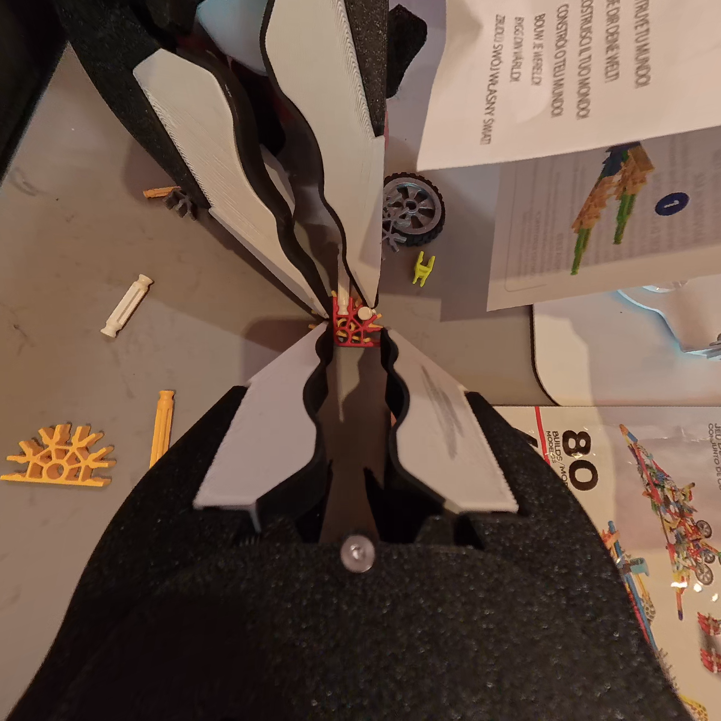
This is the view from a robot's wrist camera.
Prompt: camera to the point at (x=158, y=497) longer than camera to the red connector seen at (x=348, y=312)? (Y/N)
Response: N

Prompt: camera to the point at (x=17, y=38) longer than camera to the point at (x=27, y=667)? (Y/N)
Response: Y

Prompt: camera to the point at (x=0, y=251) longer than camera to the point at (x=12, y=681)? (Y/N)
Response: Y

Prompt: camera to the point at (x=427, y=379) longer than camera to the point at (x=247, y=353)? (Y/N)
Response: N

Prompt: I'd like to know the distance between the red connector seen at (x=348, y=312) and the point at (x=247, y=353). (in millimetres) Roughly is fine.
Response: about 56 mm

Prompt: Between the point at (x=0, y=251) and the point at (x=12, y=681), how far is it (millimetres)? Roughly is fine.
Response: about 181 mm

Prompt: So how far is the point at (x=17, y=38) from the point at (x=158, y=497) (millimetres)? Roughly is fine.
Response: about 246 mm

